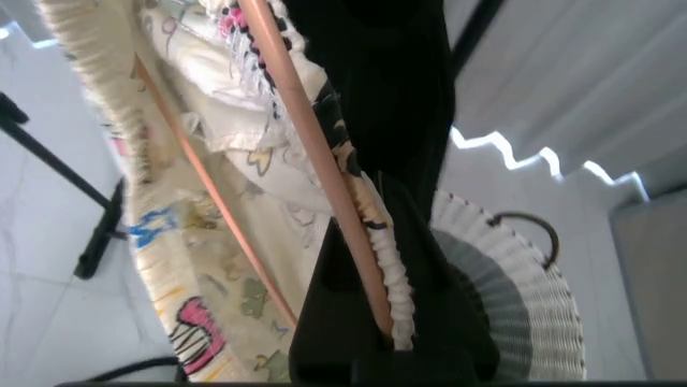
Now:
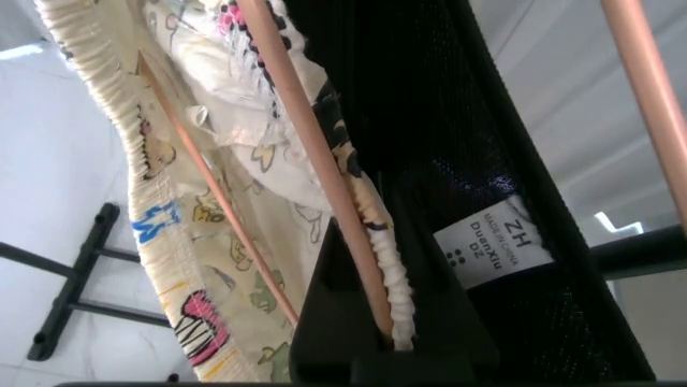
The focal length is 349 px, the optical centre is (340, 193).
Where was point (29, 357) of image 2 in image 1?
[75, 273]
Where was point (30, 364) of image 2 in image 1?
[76, 282]
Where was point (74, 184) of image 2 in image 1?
[109, 137]
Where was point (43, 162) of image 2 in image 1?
[83, 119]
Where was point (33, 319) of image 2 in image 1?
[78, 246]
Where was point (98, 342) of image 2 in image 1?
[131, 266]
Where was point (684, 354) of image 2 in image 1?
[671, 280]
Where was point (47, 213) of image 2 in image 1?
[87, 160]
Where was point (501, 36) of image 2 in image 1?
out of view
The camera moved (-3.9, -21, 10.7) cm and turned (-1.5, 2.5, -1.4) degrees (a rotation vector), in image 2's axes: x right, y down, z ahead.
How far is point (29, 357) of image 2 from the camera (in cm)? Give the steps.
Same point in image 1: (75, 273)
Lens distortion: small
Corrected for the turn = (75, 273) rotated by (1.5, -2.5, 1.4) degrees = (50, 259)
Parallax in y = 259 - 357 = -98 px
Pixels from centre = 259 - 193 = 66 px
Depth = (focal length * move down - pixels from centre * move ahead) / parallax = (349 * (-21) - 66 * 10.7) / (-98) = (-7329 - 706.2) / (-98) = -8035.2 / (-98) = 82.0 cm
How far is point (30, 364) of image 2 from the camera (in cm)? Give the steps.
Same point in image 1: (76, 282)
Lens distortion: small
Corrected for the turn = (76, 282) rotated by (1.5, -2.5, 1.4) degrees = (51, 268)
Parallax in y = 268 - 364 = -96 px
Pixels from centre = 268 - 193 = 75 px
Depth = (focal length * move down - pixels from centre * move ahead) / parallax = (349 * (-21) - 75 * 10.7) / (-96) = (-7329 - 802.5) / (-96) = -8131.5 / (-96) = 84.7 cm
